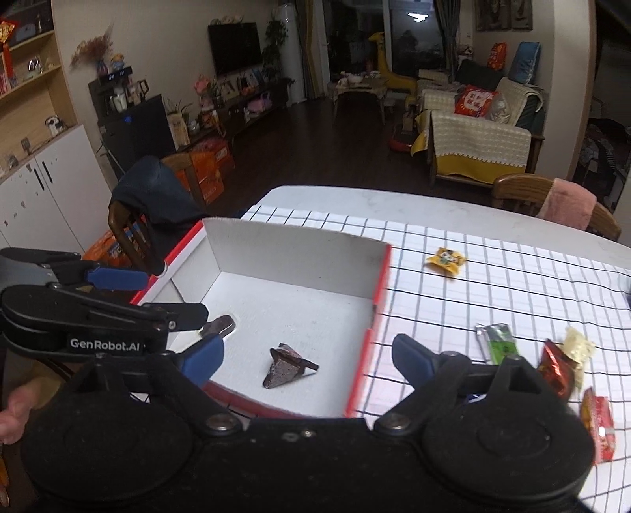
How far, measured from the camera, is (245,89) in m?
3.142

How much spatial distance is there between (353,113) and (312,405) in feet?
12.671

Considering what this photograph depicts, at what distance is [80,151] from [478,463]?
2.047 meters

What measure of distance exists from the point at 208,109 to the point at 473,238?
3.082m

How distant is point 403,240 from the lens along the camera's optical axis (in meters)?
0.491

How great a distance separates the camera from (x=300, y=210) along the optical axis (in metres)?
0.590

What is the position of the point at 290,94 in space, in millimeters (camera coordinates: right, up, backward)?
(-289, 2760, -4005)

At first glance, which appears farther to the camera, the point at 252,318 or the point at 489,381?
the point at 252,318

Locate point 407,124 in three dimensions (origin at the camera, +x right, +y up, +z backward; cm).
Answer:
(96.4, 141.5, -247.5)

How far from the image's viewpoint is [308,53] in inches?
146.42

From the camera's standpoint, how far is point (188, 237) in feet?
1.285

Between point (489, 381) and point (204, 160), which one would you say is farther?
point (204, 160)

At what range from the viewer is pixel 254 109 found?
3.218 metres

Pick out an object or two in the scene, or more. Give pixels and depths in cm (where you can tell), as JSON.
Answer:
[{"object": "red wrapper", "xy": [556, 369]}, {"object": "red-and-yellow packet", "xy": [600, 428]}, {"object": "yellow candy", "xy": [446, 261], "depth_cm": 41.8}, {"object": "checked tablecloth", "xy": [493, 276], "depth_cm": 40.8}]

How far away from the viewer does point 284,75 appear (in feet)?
12.519

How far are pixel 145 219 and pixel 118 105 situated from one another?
60.87 inches

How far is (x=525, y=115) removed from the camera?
134.4 centimetres

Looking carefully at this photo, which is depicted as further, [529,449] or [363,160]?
[363,160]
